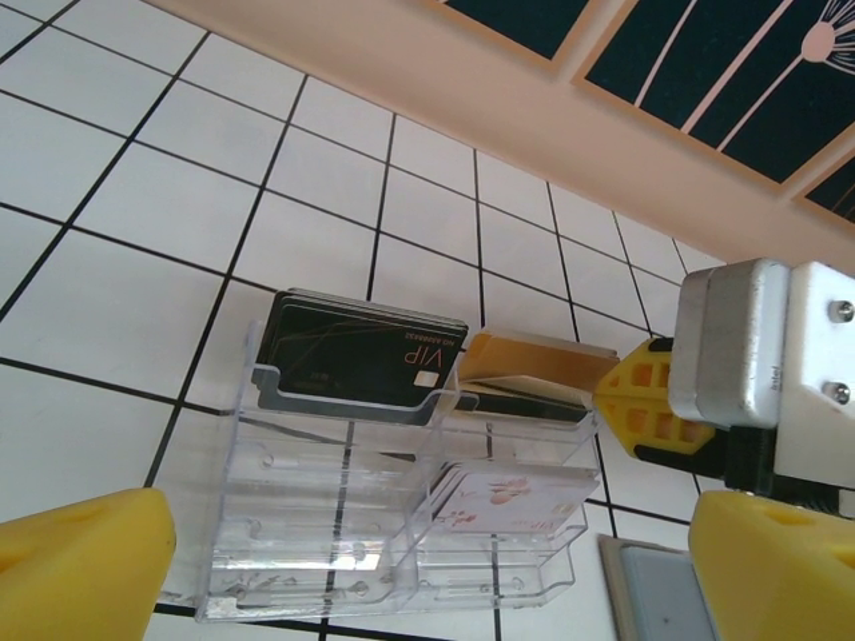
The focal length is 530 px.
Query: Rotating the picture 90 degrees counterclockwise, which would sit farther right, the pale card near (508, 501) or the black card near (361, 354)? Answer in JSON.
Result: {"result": "the pale card"}
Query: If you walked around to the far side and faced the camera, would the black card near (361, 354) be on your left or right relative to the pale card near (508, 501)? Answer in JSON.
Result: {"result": "right"}
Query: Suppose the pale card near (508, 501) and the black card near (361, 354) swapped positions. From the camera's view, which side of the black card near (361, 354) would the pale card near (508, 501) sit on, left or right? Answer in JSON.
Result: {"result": "left"}
